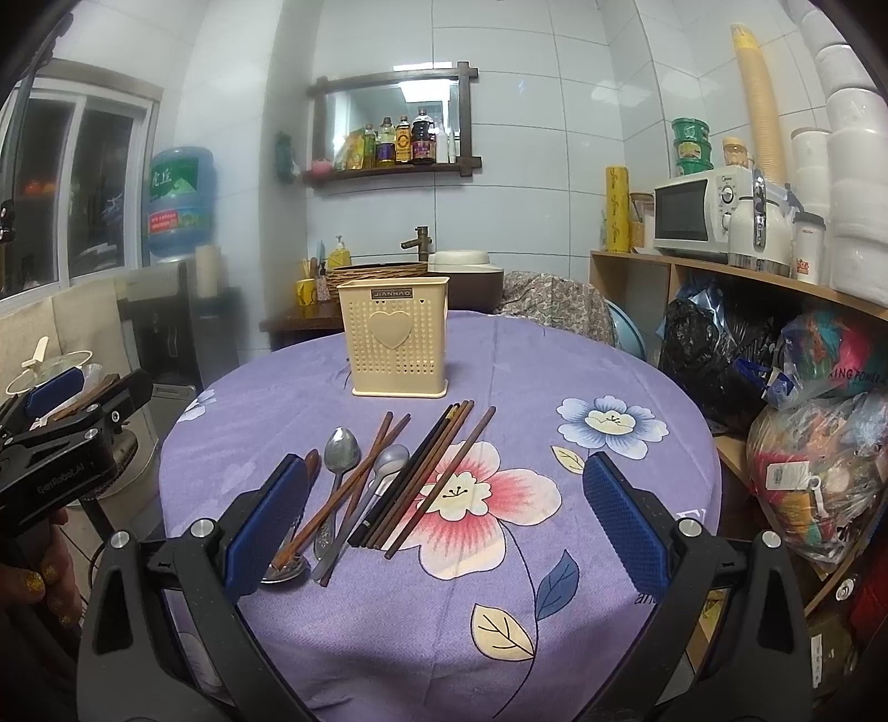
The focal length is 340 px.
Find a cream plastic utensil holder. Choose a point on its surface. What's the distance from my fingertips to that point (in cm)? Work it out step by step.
Where the fingertips would meet: pixel (447, 452), depth ≈ 12.9 cm
Cream plastic utensil holder: pixel (395, 319), depth ≈ 42.3 cm
Forward = object depth − fingertip depth = 42.3 − 12.9 = 29.4 cm
Right of the fingertips ≈ -6.2 cm
Down from the fingertips ≈ -8.5 cm
Straight-line distance = √(forward² + right² + down²) = √(29.4² + (-6.2)² + (-8.5)²) = 31.2 cm
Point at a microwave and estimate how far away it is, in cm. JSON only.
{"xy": [695, 206], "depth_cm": 72.1}
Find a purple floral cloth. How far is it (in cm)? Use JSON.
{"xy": [506, 607], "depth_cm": 16.4}
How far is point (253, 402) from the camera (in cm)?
43.6
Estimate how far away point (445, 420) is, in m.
0.385
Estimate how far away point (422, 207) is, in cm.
135.0
